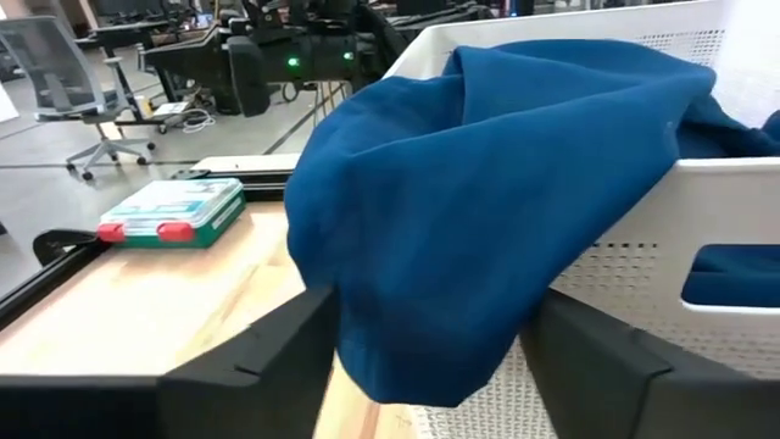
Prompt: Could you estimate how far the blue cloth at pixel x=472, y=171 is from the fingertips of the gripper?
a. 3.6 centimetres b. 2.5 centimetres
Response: a

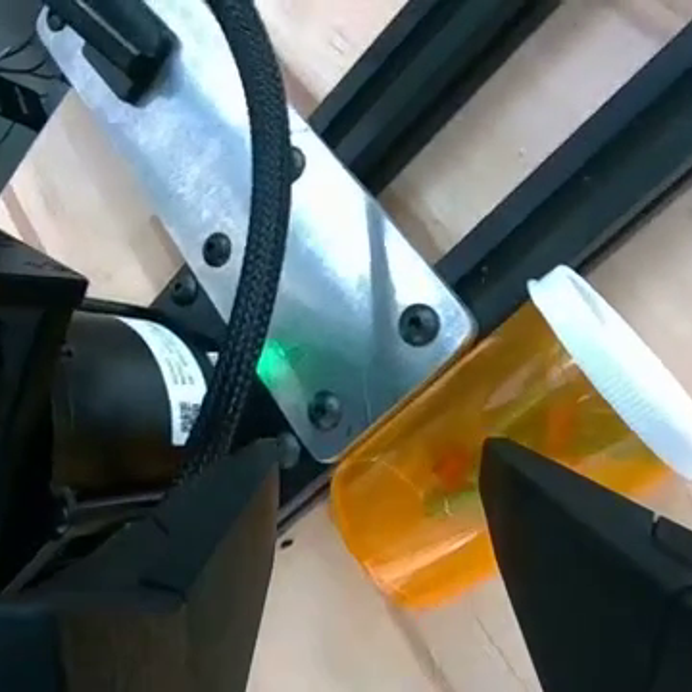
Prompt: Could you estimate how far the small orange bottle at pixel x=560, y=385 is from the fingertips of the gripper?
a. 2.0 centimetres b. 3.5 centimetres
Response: b

